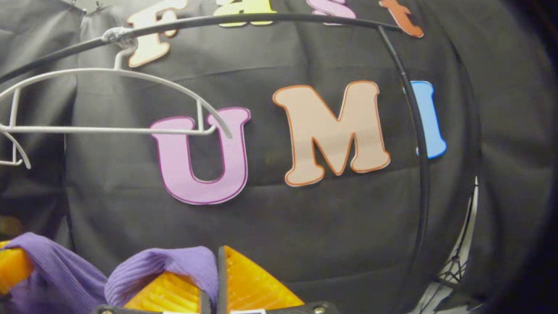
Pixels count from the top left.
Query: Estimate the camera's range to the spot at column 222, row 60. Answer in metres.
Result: 0.640 metres
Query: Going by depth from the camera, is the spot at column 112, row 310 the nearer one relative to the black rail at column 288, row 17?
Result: yes
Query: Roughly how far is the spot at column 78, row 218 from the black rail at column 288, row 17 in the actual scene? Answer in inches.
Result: 32.9 inches
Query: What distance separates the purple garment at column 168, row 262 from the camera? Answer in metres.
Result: 0.101 metres
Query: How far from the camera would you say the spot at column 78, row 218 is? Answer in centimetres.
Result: 50.4 centimetres
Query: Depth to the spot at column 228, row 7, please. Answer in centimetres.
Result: 69.2 centimetres
